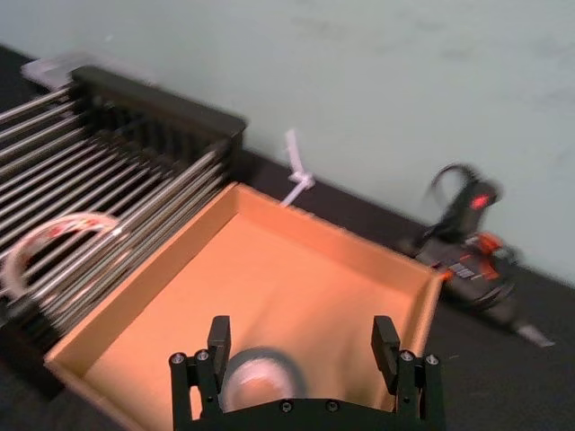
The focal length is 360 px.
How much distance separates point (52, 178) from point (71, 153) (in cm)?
4.2

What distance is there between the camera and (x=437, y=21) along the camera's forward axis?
276 millimetres

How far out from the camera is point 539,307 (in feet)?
1.029

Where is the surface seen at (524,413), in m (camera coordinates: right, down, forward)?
(0.166, 0.137, 0.248)

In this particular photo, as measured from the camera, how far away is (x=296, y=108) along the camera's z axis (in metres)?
0.391

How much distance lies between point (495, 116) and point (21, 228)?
42.5cm

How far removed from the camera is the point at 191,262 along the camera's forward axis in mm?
316

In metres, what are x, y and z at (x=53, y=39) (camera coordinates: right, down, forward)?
(-0.372, -0.287, 0.552)

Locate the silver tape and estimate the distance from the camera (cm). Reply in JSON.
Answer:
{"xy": [261, 372], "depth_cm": 24.9}

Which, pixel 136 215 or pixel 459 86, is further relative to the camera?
pixel 459 86

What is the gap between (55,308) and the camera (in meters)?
0.209

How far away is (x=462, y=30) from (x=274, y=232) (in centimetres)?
23.1

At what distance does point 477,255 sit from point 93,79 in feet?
1.347

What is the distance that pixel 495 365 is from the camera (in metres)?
0.271

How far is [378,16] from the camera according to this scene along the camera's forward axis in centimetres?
29.5

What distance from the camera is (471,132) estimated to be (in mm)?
311

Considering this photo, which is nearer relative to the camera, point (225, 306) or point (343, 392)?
point (343, 392)

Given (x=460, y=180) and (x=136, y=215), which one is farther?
(x=460, y=180)
